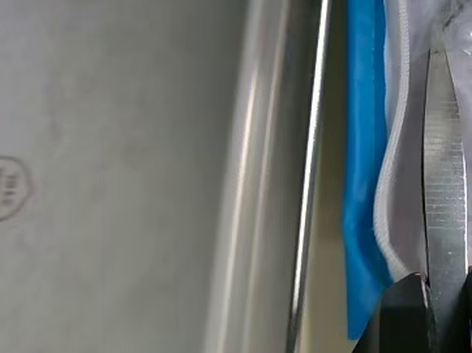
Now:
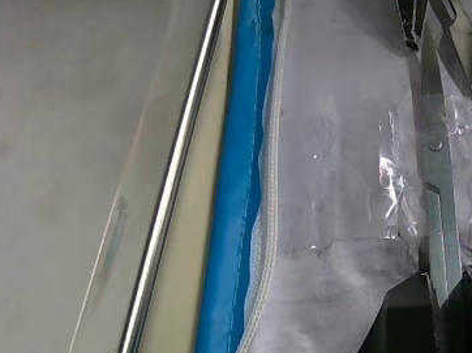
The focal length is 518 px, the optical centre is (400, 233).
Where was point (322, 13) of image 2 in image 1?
out of view
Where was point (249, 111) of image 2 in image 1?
out of view
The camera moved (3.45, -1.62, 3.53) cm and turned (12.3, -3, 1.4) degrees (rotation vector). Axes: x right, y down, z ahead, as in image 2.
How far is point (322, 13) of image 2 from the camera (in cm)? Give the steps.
Same point in image 1: out of view, so can't triangulate
Estimated depth ~ 13.6 cm
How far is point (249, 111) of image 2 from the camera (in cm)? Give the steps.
Same point in image 1: out of view, so can't triangulate
Estimated depth ~ 12.5 cm
